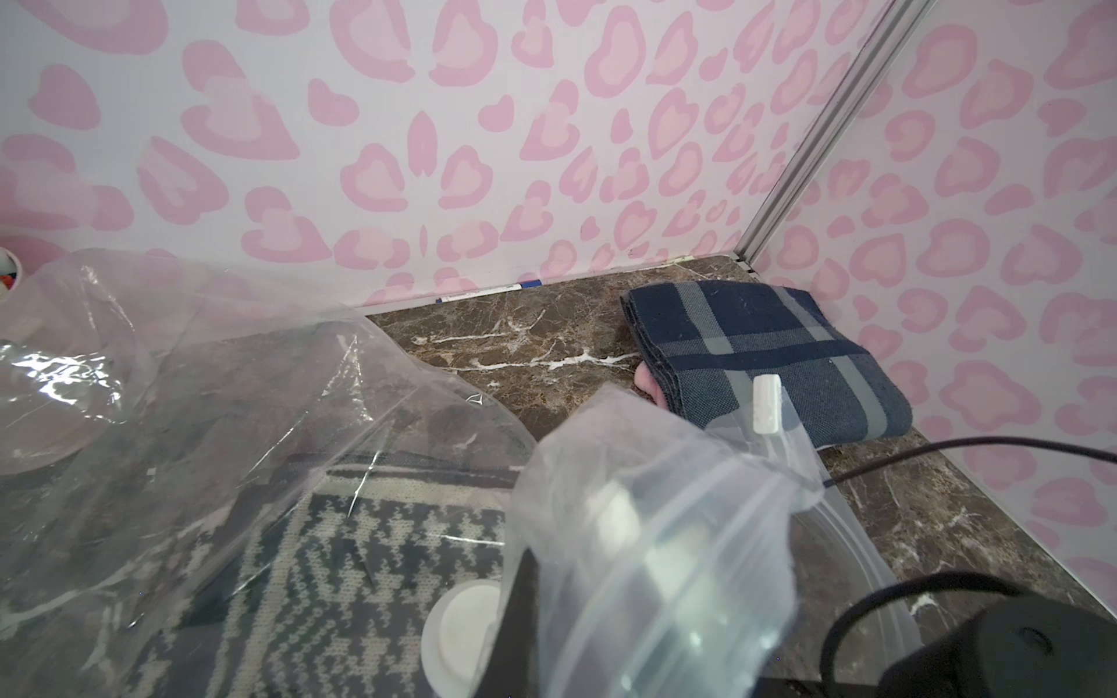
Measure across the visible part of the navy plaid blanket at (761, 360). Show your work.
Actual size: about 29.6 cm
Endpoints: (635, 338), (893, 383)
Size in pixels = sqrt((893 - 635)^2 + (383 - 338)^2) = 262 px
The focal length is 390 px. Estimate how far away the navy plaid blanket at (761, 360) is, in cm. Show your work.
Depth = focal length * actual size / size in pixels = 390 * 29.6 / 262 = 44.1 cm
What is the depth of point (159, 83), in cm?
26.3
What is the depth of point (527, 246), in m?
0.51
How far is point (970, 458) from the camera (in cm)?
53.9
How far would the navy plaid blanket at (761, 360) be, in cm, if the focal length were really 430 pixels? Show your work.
Depth = focal length * actual size / size in pixels = 430 * 29.6 / 262 = 48.6 cm
